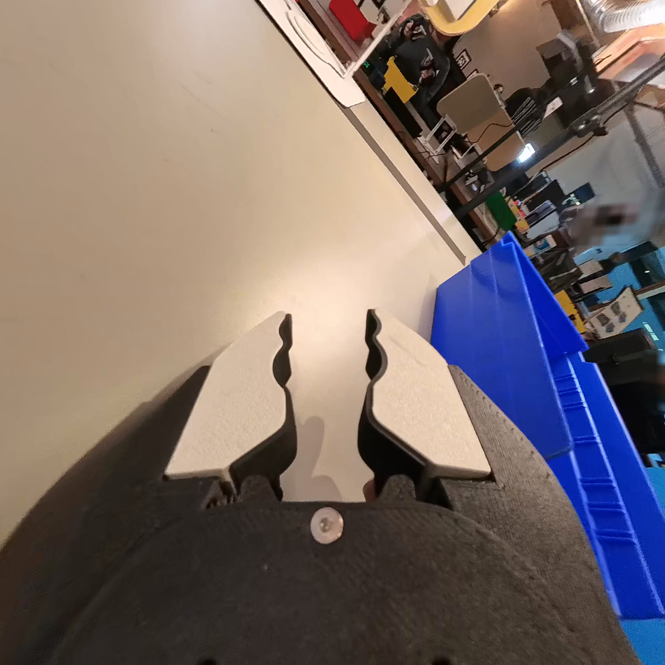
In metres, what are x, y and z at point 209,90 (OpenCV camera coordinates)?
(-0.102, -0.201, 0.232)

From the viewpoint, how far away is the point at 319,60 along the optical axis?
0.44 metres

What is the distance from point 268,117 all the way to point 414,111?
2119mm

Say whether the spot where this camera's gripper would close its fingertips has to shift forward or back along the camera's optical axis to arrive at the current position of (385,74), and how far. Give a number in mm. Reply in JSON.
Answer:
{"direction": "forward", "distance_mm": 1260}

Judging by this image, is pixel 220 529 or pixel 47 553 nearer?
pixel 220 529

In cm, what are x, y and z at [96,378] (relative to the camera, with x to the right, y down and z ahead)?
(-9.3, 1.8, 11.0)

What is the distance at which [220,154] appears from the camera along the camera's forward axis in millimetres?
210

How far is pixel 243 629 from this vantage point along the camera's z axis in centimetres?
3.9

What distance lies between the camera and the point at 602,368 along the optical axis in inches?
59.01

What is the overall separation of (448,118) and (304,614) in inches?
80.02

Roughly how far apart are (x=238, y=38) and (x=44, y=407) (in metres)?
0.40

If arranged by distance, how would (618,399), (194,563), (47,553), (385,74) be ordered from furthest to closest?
(618,399) → (385,74) → (47,553) → (194,563)

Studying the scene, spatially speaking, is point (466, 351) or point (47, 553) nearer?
point (47, 553)

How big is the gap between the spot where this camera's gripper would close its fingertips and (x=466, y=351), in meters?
0.16

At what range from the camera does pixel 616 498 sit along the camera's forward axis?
0.858 feet

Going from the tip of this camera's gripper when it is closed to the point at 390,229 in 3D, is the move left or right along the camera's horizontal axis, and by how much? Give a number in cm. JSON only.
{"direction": "right", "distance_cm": 7.6}

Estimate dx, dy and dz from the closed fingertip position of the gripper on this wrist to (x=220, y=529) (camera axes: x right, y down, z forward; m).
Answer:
(-0.019, 0.043, -0.095)

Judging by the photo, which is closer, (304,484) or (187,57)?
(304,484)

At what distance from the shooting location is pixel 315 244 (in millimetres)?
243

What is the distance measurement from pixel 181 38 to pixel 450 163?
1907 mm

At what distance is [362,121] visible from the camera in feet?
1.55

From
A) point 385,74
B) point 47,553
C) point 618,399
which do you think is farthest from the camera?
point 618,399

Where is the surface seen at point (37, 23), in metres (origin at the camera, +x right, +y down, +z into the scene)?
(-0.163, -0.171, 0.154)

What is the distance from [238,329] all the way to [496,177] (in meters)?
2.36

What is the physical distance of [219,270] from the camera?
0.17m

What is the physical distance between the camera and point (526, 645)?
0.04 m

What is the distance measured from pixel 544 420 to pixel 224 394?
0.17m
